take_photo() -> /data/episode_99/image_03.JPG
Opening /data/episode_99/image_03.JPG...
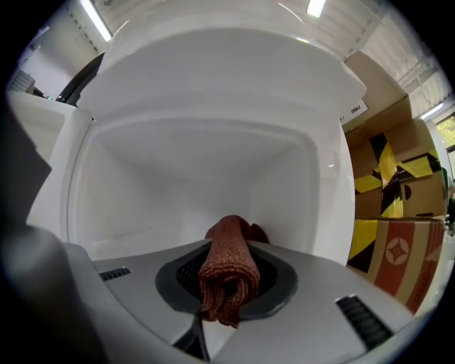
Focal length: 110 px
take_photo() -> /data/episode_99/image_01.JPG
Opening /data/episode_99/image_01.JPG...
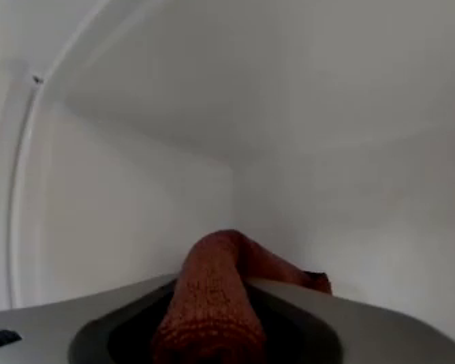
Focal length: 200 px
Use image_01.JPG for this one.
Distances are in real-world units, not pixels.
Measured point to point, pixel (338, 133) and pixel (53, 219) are 7 in apart.
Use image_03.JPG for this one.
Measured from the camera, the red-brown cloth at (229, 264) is 2 in away.
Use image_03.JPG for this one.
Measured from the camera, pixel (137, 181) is 6 in away.
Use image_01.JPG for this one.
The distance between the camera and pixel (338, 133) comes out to 5 in.
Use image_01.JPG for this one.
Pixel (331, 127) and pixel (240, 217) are 4 in apart.
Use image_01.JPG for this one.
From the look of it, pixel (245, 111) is 4 in from the camera.
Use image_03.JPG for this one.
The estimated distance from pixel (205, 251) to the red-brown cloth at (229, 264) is 1 in.
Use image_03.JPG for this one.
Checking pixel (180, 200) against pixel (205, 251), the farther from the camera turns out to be pixel (180, 200).
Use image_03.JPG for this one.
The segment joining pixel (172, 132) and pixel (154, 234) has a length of 9 in.
